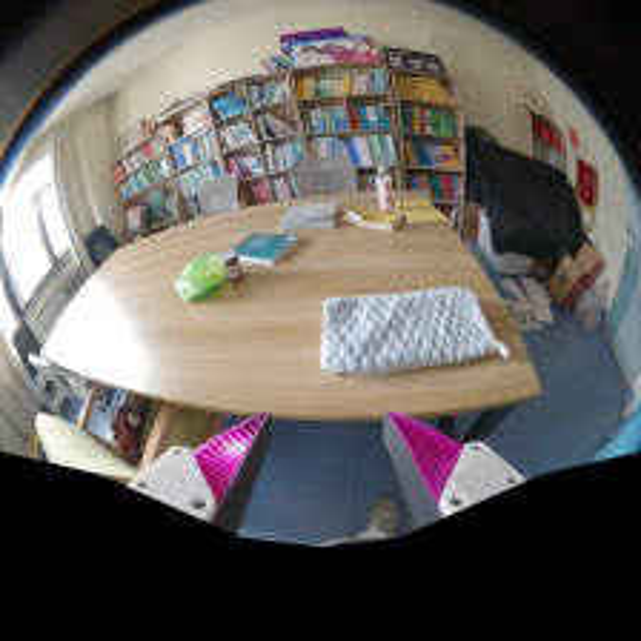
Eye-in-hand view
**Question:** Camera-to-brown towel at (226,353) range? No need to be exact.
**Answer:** I can't spot any brown towel.

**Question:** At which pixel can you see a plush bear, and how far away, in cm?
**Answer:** This photo doesn't show any plush bear.

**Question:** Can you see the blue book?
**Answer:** Yes.

